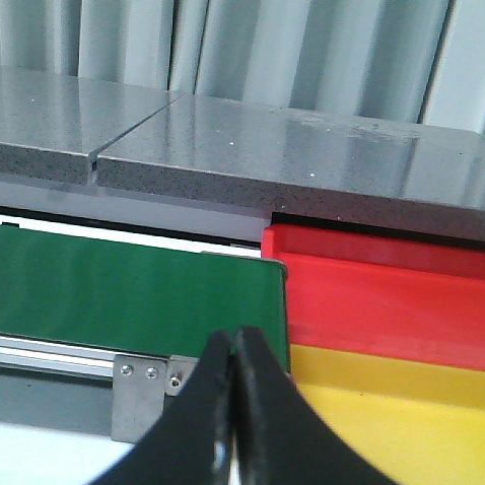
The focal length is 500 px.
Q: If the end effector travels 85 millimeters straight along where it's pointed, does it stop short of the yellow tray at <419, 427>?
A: Yep.
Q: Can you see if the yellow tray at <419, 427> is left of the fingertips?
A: Nope.
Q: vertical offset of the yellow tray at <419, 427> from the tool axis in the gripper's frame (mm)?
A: Down: 195 millimeters.
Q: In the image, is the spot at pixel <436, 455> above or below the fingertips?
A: Below.
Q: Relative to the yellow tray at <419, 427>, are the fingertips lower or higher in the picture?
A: Higher.
